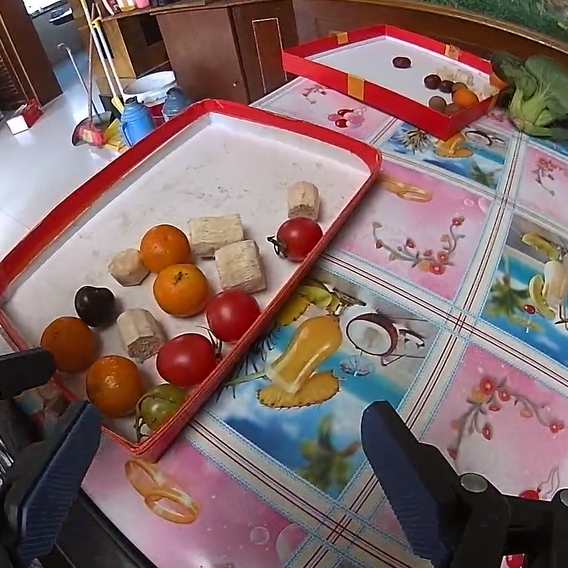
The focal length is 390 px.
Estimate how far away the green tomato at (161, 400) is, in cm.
21.4
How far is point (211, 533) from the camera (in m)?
0.172
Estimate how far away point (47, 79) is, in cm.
290.3
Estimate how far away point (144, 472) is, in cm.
20.0
